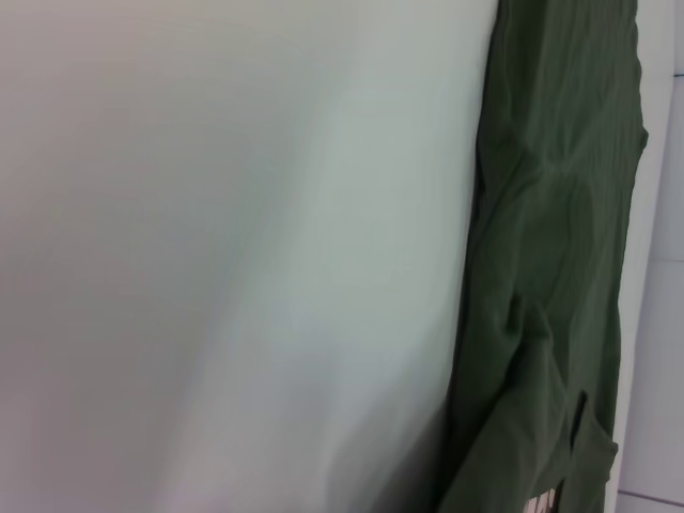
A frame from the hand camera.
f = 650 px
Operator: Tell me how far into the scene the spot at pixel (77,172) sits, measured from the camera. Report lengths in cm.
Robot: 9.8 cm
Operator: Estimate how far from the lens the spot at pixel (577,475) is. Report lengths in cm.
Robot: 52.3 cm
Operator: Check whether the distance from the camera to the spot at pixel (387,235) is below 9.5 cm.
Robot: no
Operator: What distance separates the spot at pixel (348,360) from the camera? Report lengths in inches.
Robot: 7.1 in
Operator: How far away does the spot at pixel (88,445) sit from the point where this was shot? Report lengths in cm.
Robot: 10.3 cm
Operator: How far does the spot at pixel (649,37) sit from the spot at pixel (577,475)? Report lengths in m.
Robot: 0.536 m
